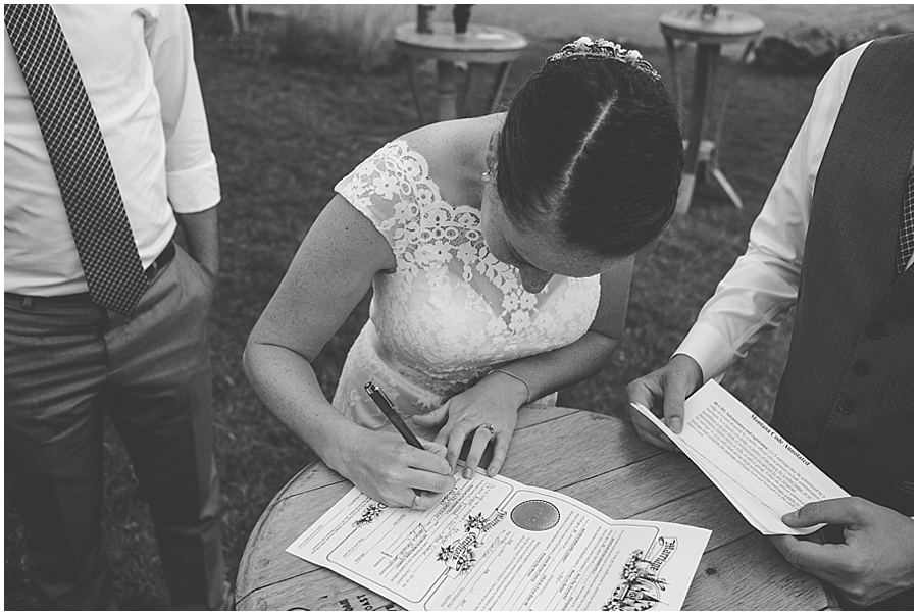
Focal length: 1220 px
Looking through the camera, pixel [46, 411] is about 5.1 feet away.
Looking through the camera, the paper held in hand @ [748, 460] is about 4.3 feet away.
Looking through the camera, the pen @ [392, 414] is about 4.4 feet away.
